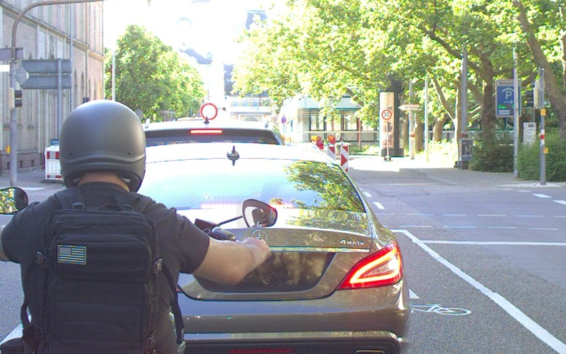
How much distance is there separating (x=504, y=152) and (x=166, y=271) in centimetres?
6724

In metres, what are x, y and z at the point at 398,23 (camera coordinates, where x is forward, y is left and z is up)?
(75.28, -4.88, 6.44)

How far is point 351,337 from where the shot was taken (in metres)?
9.17

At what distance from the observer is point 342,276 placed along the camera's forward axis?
9.24 metres

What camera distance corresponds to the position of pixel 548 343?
13.0 m

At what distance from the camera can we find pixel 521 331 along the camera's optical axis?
1376 centimetres

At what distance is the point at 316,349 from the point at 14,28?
52.7 m

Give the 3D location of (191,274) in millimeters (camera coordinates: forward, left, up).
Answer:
(5138, 264, -280)

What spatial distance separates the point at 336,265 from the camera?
30.3 feet

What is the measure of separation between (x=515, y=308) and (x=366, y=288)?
6389 millimetres

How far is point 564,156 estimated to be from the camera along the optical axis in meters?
55.6

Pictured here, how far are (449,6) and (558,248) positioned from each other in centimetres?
4653

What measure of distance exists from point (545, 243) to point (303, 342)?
53.2ft

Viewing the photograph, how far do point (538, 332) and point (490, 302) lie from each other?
2308mm

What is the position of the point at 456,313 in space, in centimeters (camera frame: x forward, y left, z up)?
(1506, -146, -114)

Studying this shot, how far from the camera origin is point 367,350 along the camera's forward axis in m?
9.21

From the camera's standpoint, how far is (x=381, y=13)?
78.0m

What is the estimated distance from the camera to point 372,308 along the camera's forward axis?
30.3ft
